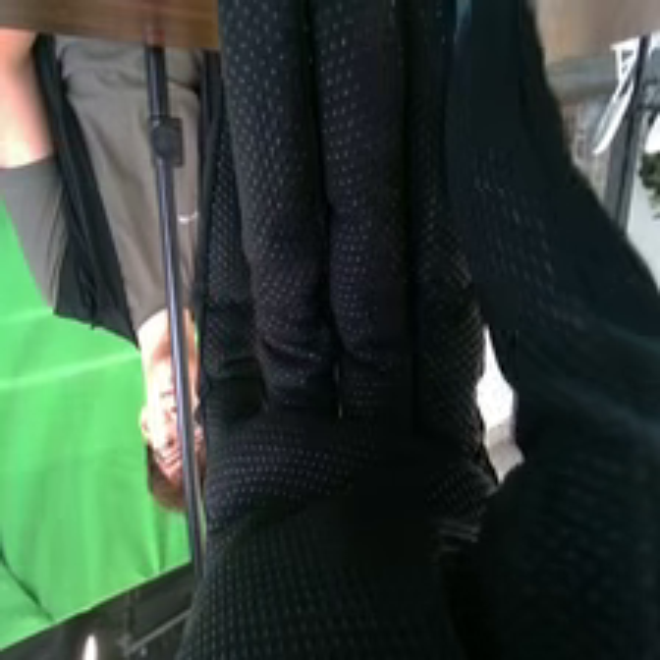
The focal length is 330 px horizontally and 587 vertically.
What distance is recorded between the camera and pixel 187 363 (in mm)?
415

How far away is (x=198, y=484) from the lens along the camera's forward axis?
0.448 m

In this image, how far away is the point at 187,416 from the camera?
0.423 m

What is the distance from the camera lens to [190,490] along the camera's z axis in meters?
0.441

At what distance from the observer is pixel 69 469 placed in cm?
115.4
